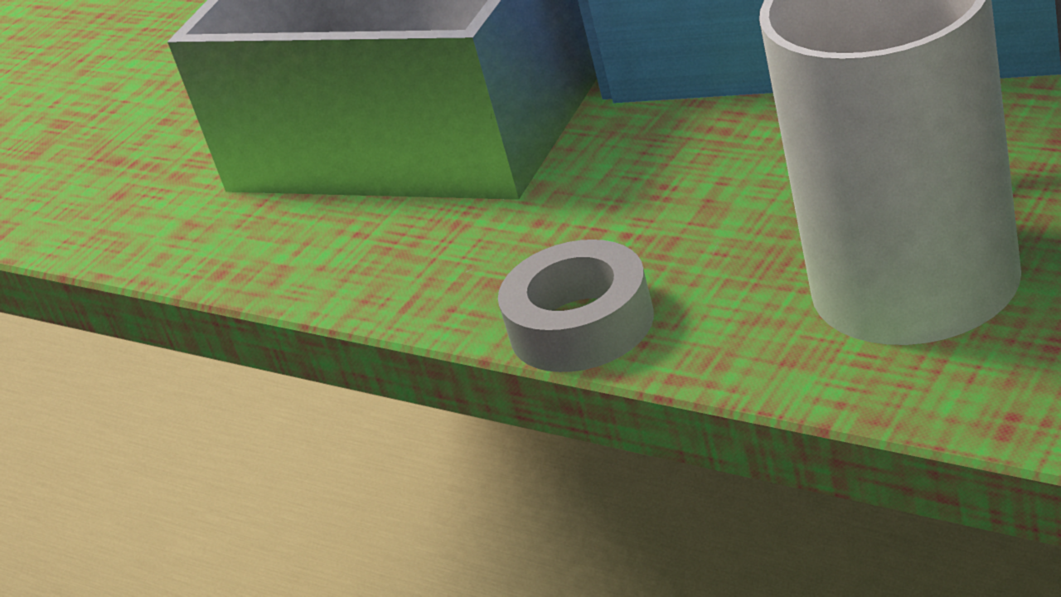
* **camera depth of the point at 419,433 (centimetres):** 182.0
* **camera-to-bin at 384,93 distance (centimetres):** 77.3
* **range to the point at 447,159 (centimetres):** 78.3
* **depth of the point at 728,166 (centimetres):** 76.5
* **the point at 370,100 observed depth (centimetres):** 77.9
